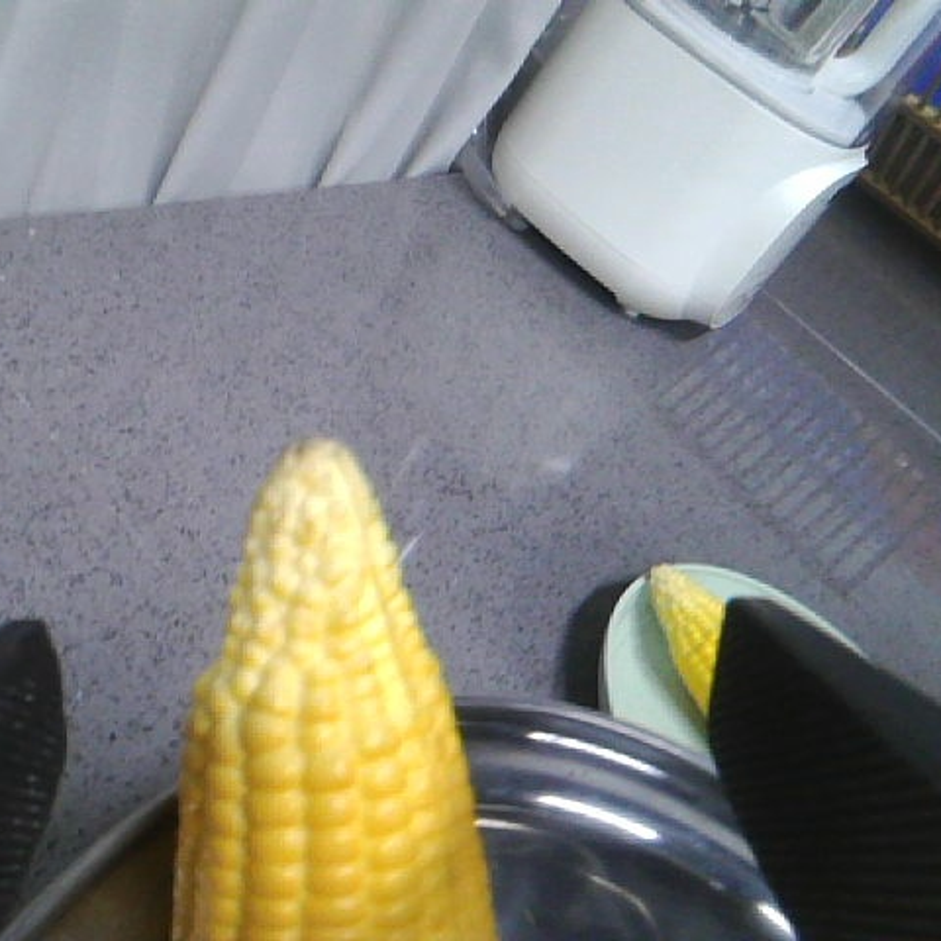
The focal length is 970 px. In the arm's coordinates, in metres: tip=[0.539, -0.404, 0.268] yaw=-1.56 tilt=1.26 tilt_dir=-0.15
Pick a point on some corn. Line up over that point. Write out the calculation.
Corn: pixel (326, 812)
Spot straight below the gripper: (378, 680)
Gap right in the image: about -0.001 m
Gap up in the image: about -0.011 m
Image right, in the arm's axes = (cos(yaw), sin(yaw)) = (cos(-1.56), sin(-1.56)) = (0.011, -1.000)
Image up, in the arm's axes = (-sin(yaw), cos(yaw)) = (1.000, 0.011)
Move = gap right * image right + gap up * image up = -0.001 * (0.011, -1.000) + (-0.011) * (1.000, 0.011) = (-0.011, 0.001) m
New position = tip + move = (0.539, -0.404) + (-0.011, 0.001) = (0.528, -0.403) m
Distance to move = sqrt((-0.011)^2 + 0.001^2) = 0.011 m
Lined up before moving (within 0.02 m)? 0.011 < 0.02, so yes
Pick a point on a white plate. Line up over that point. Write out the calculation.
White plate: pixel (645, 694)
Spot straight below the gripper: (378, 680)
Gap right in the image: about 0.214 m
Gap up in the image: about 0.157 m
Image right, in the arm's axes = (cos(yaw), sin(yaw)) = (cos(-1.56), sin(-1.56)) = (0.011, -1.000)
Image up, in the arm's axes = (-sin(yaw), cos(yaw)) = (1.000, 0.011)
Move = gap right * image right + gap up * image up = 0.214 * (0.011, -1.000) + 0.157 * (1.000, 0.011) = (0.159, -0.212) m
New position = tip + move = (0.539, -0.404) + (0.159, -0.212) = (0.698, -0.616) m
Distance to move = sqrt(0.159^2 + (-0.212)^2) = 0.265 m
Lined up before moving (within 0.02 m)? 0.265 >= 0.02, so no
